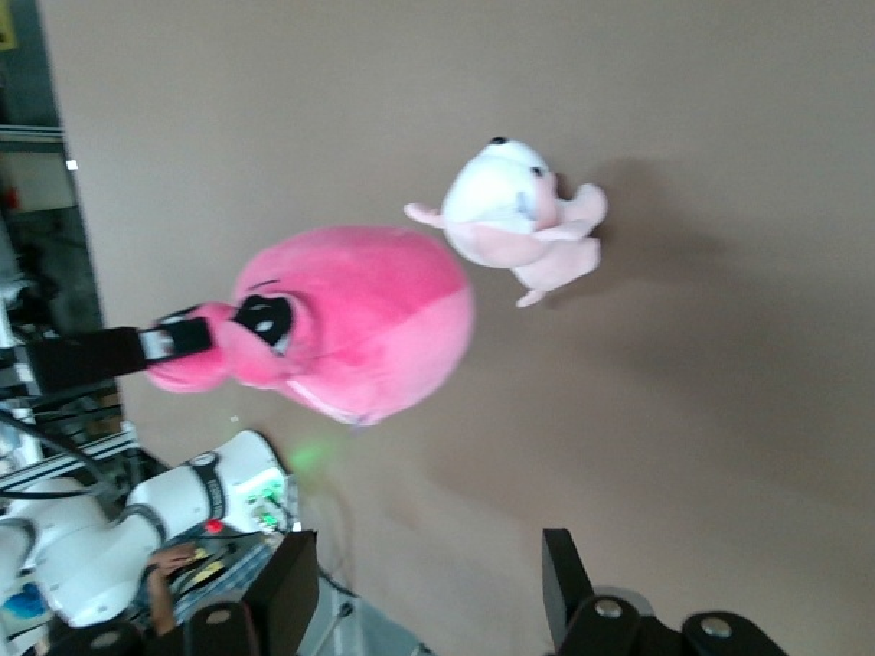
Q: In your own frame, how far and which ways do you need to move to touch the pink toy near [351, 320]?
A: 5.1 cm left, then 5.8 cm up, then 15.5 cm forward
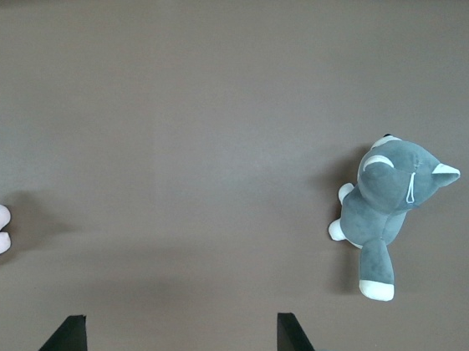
Q: In your own frame, how far and which ways do you need to move to touch the toy near [399, 175]?
A: 30.6 cm right, then 6.3 cm up, then 32.2 cm forward
